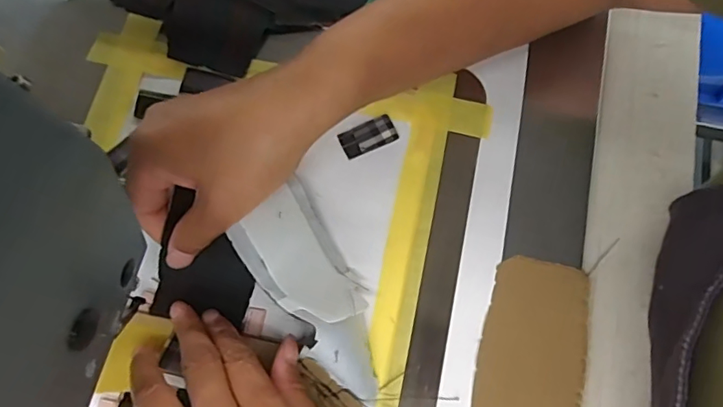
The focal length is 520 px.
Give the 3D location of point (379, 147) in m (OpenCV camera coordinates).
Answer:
(0.012, -0.036, 0.334)

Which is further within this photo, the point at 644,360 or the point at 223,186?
the point at 644,360

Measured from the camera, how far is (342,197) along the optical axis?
328 millimetres

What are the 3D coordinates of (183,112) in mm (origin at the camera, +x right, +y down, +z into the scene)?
(-88, -45, 265)

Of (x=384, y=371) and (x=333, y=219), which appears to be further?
(x=333, y=219)

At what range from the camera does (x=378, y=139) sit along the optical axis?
334 mm

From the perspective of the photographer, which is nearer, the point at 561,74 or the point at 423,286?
the point at 423,286

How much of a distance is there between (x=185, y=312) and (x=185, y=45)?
0.18m

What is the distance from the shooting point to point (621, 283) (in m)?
0.31

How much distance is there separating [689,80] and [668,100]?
2.3 centimetres

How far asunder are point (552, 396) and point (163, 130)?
9.86 inches

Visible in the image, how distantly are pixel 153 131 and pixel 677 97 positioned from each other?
0.34 metres

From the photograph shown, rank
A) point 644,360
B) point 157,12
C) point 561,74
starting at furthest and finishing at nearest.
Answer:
point 561,74, point 157,12, point 644,360

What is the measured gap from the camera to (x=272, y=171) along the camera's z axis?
0.26 meters

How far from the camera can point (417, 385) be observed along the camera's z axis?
288 millimetres

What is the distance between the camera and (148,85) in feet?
1.16

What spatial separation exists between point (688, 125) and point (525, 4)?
15.5 cm

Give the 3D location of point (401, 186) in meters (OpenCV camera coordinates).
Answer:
(0.025, -0.011, 0.327)

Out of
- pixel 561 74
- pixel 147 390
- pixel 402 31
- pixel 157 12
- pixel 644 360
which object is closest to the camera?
pixel 147 390

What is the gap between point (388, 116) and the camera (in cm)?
34.0

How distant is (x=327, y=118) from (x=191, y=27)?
15.4 cm

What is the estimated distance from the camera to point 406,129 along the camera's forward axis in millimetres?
338

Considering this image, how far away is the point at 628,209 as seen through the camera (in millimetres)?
327
